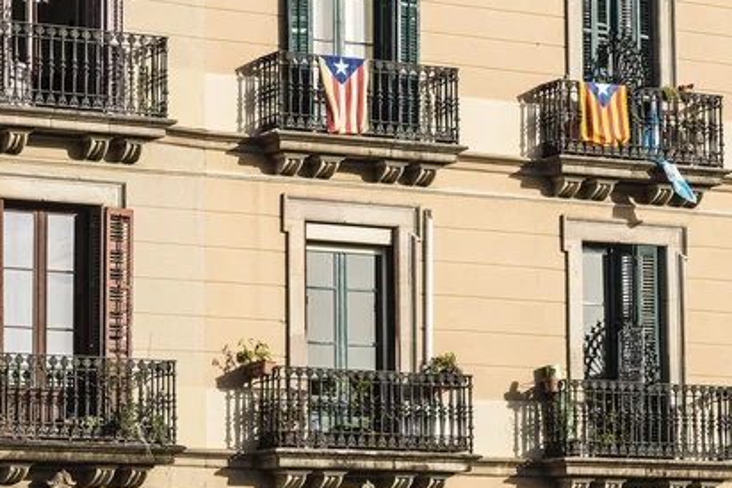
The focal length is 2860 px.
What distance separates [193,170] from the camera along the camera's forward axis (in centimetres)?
3228

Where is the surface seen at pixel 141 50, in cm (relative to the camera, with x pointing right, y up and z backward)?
(-249, 214, -3176)

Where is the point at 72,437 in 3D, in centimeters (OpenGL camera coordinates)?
(-313, -206, -3056)

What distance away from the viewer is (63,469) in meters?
30.7

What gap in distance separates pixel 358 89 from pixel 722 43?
220 inches

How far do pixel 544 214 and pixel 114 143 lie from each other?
5.71 metres

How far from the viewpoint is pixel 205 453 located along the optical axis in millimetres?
31802

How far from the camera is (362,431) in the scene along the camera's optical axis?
1275 inches

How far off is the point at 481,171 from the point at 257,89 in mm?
3074

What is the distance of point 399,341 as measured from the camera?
1307 inches

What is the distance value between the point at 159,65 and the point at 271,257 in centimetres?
259

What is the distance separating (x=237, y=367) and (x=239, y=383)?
0.59ft

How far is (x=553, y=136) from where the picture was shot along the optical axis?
34365 mm

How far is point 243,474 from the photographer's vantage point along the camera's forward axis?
3208cm

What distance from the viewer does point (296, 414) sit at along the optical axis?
31970 mm

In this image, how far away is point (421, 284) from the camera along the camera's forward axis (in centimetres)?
3340

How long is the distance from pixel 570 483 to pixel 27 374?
6820 mm

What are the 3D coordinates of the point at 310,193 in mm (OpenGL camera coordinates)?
(-634, 583, -32886)
